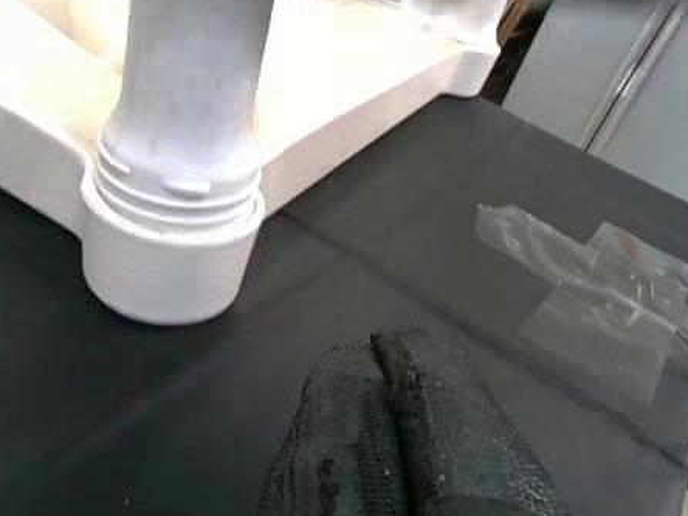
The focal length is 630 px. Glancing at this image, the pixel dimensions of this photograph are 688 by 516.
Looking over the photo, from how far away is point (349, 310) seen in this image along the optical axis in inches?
10.15

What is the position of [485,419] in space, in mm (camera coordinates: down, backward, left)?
(17, -67, -15)

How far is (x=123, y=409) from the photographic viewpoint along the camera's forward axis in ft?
0.58

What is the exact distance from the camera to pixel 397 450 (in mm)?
66

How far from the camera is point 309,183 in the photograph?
323 mm

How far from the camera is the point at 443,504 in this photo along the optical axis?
0.06m

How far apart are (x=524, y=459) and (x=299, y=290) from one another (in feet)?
0.63

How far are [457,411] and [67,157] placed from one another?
0.577 ft

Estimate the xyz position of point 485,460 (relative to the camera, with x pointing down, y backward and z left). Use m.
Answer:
(0.020, -0.062, -0.014)

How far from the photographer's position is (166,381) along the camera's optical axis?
18.9 cm

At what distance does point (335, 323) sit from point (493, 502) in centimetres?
18.9

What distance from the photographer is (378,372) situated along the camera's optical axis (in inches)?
3.04

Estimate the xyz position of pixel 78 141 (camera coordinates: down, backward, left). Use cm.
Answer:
(-3.7, -20.1, 8.5)

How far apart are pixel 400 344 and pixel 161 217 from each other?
122 mm

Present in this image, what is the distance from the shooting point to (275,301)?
0.789 feet

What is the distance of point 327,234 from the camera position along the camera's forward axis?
11.76 inches
